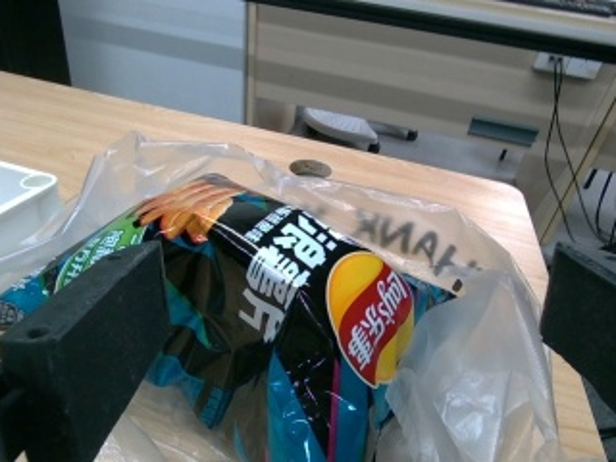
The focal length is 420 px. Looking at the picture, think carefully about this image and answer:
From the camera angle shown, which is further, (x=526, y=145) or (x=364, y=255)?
(x=526, y=145)

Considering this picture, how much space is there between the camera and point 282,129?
1962 millimetres

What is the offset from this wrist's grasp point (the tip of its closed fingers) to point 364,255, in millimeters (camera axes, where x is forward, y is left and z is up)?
(77, -14, -4)

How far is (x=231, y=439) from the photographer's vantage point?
202mm

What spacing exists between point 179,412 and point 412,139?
2.115 m

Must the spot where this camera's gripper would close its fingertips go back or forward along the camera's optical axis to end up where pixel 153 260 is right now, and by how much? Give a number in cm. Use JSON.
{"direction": "back", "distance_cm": 2.5}

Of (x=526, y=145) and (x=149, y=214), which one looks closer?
(x=149, y=214)

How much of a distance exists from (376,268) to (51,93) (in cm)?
61.3

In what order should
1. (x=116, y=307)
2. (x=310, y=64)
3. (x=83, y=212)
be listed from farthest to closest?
(x=310, y=64)
(x=83, y=212)
(x=116, y=307)

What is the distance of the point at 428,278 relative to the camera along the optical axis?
30.1 cm

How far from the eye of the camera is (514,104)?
51.20 inches

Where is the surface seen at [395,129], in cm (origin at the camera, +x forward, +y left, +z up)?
(224.4, -47.4, 54.5)

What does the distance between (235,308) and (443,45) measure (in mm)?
1327

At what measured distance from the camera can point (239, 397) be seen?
0.621 feet

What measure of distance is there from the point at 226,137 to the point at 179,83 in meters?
1.179

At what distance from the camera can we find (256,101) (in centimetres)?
155.5

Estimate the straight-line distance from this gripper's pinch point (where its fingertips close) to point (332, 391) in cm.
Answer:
6.7

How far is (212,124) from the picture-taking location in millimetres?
569

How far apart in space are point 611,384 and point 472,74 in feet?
4.591

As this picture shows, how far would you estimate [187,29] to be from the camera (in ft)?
4.778

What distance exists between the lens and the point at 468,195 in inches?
18.79

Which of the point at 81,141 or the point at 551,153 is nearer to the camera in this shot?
the point at 81,141

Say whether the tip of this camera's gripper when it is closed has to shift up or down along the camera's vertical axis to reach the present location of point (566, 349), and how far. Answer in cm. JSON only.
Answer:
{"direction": "down", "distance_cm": 1.8}

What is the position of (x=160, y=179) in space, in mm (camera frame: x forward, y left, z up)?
(280, 97, 34)

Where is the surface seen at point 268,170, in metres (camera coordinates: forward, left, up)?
(0.300, 0.028, 0.043)

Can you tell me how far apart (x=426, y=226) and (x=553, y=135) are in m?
1.265

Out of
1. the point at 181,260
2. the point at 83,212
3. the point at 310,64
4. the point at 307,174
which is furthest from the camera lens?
the point at 310,64
